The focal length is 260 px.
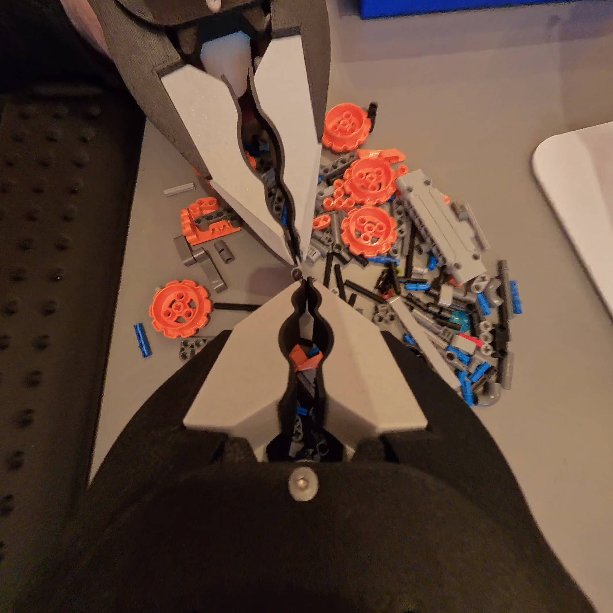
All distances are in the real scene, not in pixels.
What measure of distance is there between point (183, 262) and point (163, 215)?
1.87 inches

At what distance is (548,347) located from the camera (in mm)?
177

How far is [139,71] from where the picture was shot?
10.5cm

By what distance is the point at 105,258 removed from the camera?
17.9 cm

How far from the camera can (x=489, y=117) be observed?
21.9cm

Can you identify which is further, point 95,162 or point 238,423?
point 95,162

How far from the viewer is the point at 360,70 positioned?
9.09 inches

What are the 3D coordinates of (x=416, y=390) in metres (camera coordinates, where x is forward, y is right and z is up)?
(0.073, 0.031, -0.024)

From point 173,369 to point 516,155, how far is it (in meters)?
0.313

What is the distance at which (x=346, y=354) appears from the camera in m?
0.085

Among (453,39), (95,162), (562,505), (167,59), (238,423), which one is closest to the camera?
(238,423)

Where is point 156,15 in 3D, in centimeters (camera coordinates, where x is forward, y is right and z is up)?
(9.7, -5.6, 10.9)

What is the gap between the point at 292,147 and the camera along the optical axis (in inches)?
5.08

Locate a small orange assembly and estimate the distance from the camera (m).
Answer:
(209,222), 0.188 m

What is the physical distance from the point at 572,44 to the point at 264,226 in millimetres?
346

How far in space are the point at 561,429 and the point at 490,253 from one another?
12.5 cm

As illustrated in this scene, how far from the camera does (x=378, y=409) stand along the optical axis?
0.222ft

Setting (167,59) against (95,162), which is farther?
(95,162)
